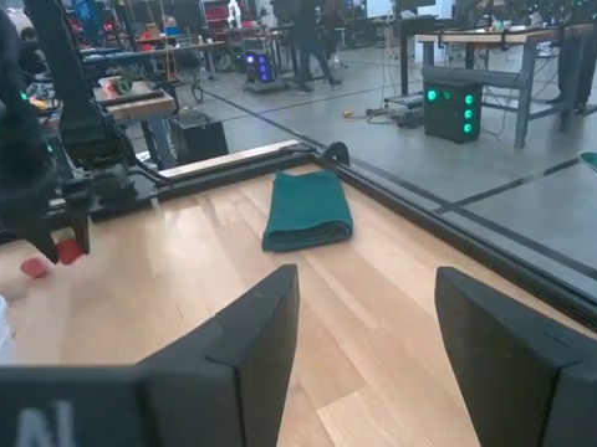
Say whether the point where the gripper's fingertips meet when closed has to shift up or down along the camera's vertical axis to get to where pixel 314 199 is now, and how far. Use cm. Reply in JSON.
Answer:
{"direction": "up", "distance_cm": 5.5}

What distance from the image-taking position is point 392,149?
3276 millimetres

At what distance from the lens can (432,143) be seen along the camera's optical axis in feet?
10.705

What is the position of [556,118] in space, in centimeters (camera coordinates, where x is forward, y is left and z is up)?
(337.7, -229.9, 93.8)

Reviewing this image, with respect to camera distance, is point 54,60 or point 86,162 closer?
point 54,60

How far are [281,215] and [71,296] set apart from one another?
27.8cm

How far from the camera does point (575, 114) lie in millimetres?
3400

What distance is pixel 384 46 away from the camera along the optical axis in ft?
16.405

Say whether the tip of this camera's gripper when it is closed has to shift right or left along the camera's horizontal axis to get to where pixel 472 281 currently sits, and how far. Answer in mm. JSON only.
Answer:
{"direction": "right", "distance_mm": 19}

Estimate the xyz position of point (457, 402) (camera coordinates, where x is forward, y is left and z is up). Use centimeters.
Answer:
(29.2, -11.9, -13.4)

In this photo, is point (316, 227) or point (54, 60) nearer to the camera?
point (316, 227)

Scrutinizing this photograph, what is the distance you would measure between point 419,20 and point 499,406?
3837mm

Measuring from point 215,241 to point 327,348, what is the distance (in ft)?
0.905

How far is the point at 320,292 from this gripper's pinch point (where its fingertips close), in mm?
336

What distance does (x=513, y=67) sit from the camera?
10.497 ft

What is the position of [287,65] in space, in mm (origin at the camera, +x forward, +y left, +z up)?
(5154, 125, 2025)

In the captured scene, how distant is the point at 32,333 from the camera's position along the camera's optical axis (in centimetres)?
45.1

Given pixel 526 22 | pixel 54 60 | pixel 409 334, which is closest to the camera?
pixel 409 334

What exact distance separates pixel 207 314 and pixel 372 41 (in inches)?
208.60

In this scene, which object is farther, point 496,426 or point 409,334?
point 409,334

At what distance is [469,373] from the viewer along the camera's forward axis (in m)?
0.083

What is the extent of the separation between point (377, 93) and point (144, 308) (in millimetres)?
4467

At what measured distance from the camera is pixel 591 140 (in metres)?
2.819

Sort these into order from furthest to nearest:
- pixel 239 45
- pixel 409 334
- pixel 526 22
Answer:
pixel 239 45 → pixel 526 22 → pixel 409 334

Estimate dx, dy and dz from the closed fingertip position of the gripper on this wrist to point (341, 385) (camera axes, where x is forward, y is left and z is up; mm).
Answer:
(217, -15, -114)

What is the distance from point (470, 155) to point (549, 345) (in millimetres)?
3164

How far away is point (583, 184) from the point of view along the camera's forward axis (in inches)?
89.00
